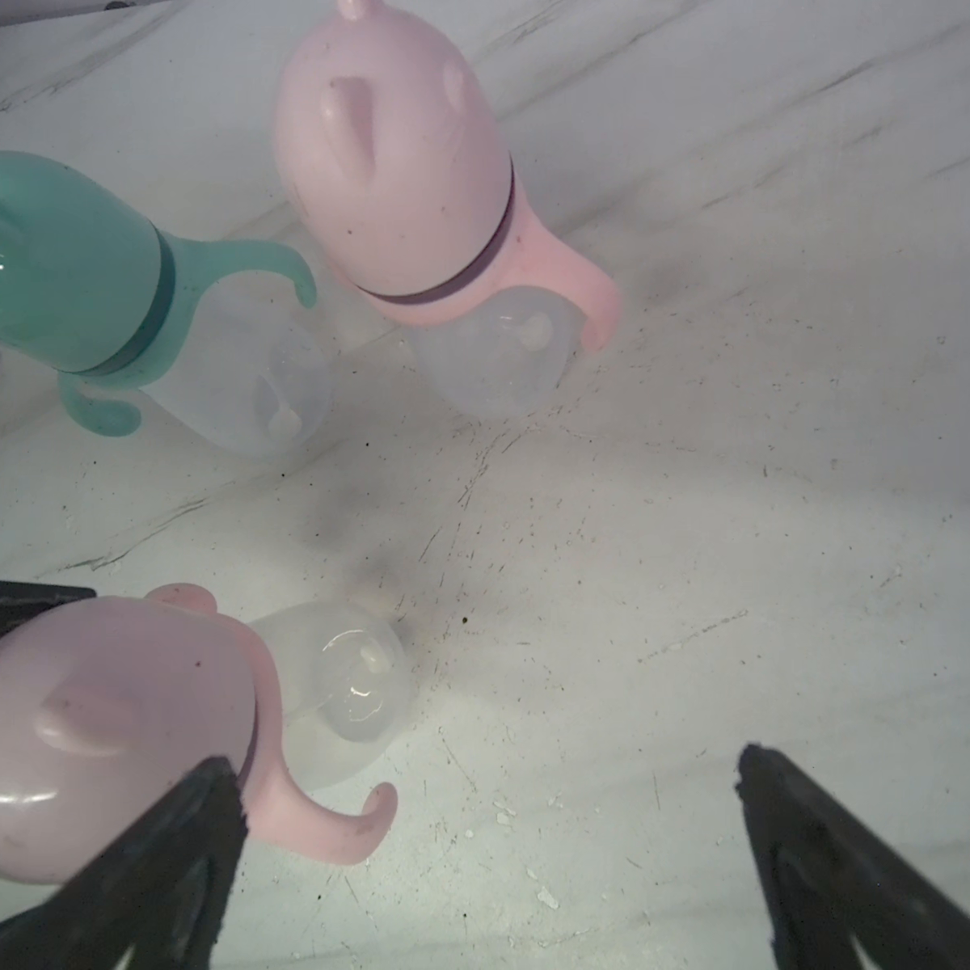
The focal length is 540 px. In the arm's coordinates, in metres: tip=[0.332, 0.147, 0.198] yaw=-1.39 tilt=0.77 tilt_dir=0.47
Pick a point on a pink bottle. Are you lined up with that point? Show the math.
Pink bottle: at (89, 724)
Spot straight below the gripper: (586, 689)
Gap right in the image ~ -0.098 m
Gap up in the image ~ 0.003 m
Image right, in the arm's axes = (cos(yaw), sin(yaw)) = (cos(-1.39), sin(-1.39)) = (0.180, -0.984)
Image up, in the arm's axes = (-sin(yaw), cos(yaw)) = (0.984, 0.180)
Move = gap right * image right + gap up * image up = -0.098 * (0.180, -0.984) + 0.003 * (0.984, 0.180) = (-0.015, 0.097) m
Goal = tip + move = (0.332, 0.147) + (-0.015, 0.097) = (0.317, 0.244) m
Length of the move = sqrt((-0.015)**2 + 0.097**2) = 0.098 m
Lined up (within 0.02 m)? 0.098 >= 0.02, so no
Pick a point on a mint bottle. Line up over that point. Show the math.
Mint bottle: at (47, 262)
Spot straight below the gripper: (586, 689)
Gap right in the image ~ -0.158 m
Gap up in the image ~ 0.134 m
Image right, in the arm's axes = (cos(yaw), sin(yaw)) = (cos(-1.39), sin(-1.39)) = (0.180, -0.984)
Image up, in the arm's axes = (-sin(yaw), cos(yaw)) = (0.984, 0.180)
Move = gap right * image right + gap up * image up = -0.158 * (0.180, -0.984) + 0.134 * (0.984, 0.180) = (0.103, 0.180) m
Goal = tip + move = (0.332, 0.147) + (0.103, 0.180) = (0.435, 0.327) m
Length of the move = sqrt(0.103**2 + 0.180**2) = 0.207 m
Lined up before the move (within 0.02 m)? 0.207 >= 0.02, so no
